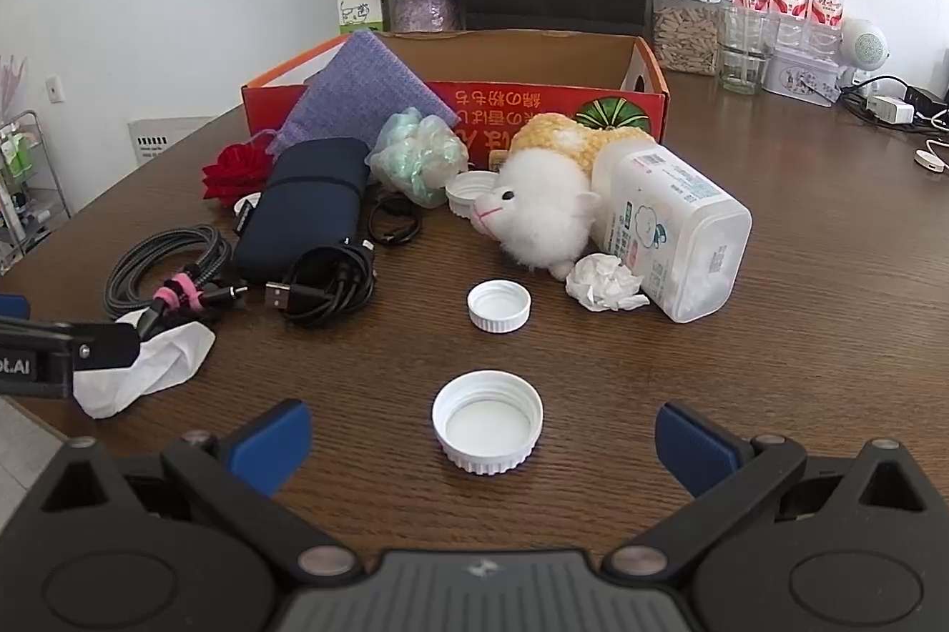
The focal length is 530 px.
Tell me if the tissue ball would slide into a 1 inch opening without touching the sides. no
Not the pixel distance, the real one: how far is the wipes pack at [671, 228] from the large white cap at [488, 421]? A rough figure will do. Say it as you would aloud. five inches
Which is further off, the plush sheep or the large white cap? the plush sheep
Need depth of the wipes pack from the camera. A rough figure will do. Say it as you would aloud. nine inches
